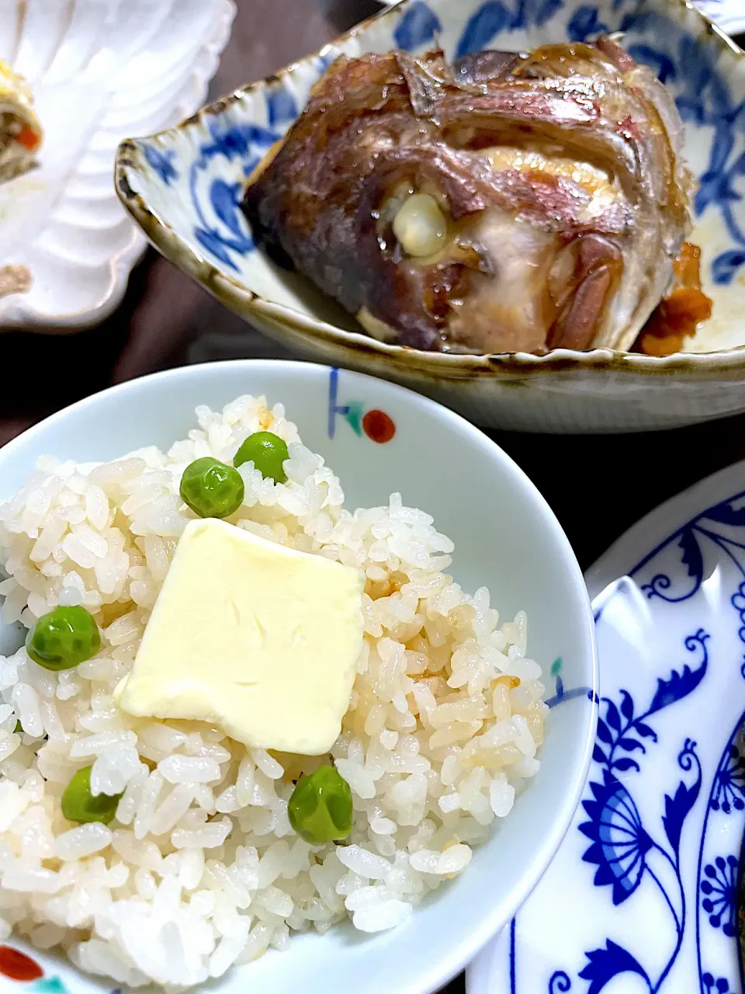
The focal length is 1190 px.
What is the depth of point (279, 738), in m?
0.140
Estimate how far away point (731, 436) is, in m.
0.195
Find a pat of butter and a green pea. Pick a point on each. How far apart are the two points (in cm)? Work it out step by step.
Pat of butter: pixel (251, 640), depth ≈ 14.3 cm
Green pea: pixel (321, 806), depth ≈ 13.6 cm
Gap in the image plane ≈ 2.0 cm
Depth gap = 14.3 - 13.6 = 0.7 cm
Distance = sqrt(gap in the image plane^2 + depth gap^2) = sqrt(2.0^2 + 0.7^2) = 2.1 cm
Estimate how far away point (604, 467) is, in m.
0.191
